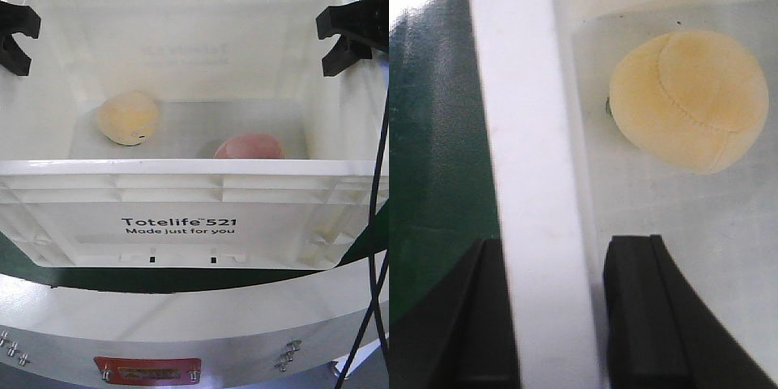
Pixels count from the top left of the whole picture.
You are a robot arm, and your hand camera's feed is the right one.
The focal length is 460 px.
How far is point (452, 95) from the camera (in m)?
0.310
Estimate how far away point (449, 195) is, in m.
0.300
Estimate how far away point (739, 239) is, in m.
0.311
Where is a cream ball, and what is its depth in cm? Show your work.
Location: (691, 98)
Opposite edges: (622, 58), (760, 133)
Apparent size = sqrt((760 - 622)^2 + (133 - 58)^2) = 157 px
Real size: about 8.4 cm
Distance from the camera = focal length * real size / apparent size = 460 * 8.4 / 157 = 24.6 cm
